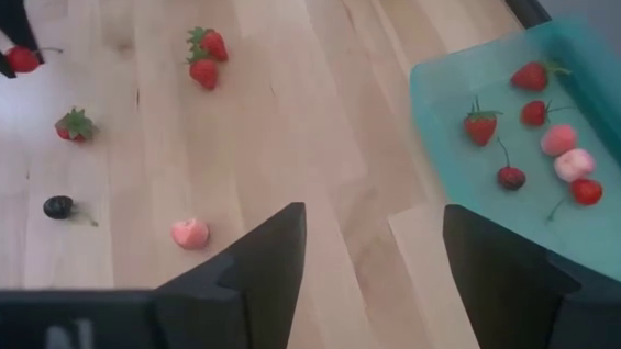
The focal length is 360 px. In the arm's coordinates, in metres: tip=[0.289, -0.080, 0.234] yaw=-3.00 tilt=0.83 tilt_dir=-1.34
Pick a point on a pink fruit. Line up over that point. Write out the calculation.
Pink fruit: at (189, 231)
Spot straight below the gripper: (378, 308)
Offset right in the image ≈ -0.177 m
Offset up in the image ≈ 0.067 m
Image right, in the arm's axes = (cos(yaw), sin(yaw)) = (cos(-3.00), sin(-3.00)) = (-0.990, -0.141)
Image up, in the arm's axes = (-sin(yaw), cos(yaw)) = (0.141, -0.990)
Move = offset right × image right + offset up × image up = -0.177 × (-0.990, -0.141) + 0.067 × (0.141, -0.990) = (0.185, -0.041) m
New position = tip + move = (0.289, -0.080) + (0.185, -0.041) = (0.474, -0.121) m
Length of the move = √(0.185² + (-0.041)²) = 0.189 m
Lined up to begin with (within 0.02 m)? 0.189 ≥ 0.02, so no
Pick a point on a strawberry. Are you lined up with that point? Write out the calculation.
Strawberry: at (206, 38)
Spot straight below the gripper: (378, 308)
Offset right in the image ≈ -0.198 m
Offset up in the image ≈ 0.307 m
Image right, in the arm's axes = (cos(yaw), sin(yaw)) = (cos(-3.00), sin(-3.00)) = (-0.990, -0.141)
Image up, in the arm's axes = (-sin(yaw), cos(yaw)) = (0.141, -0.990)
Move = offset right × image right + offset up × image up = -0.198 × (-0.990, -0.141) + 0.307 × (0.141, -0.990) = (0.239, -0.276) m
New position = tip + move = (0.289, -0.080) + (0.239, -0.276) = (0.528, -0.356) m
Length of the move = √(0.239² + (-0.276)²) = 0.365 m
Lined up (within 0.02 m)? 0.365 ≥ 0.02, so no
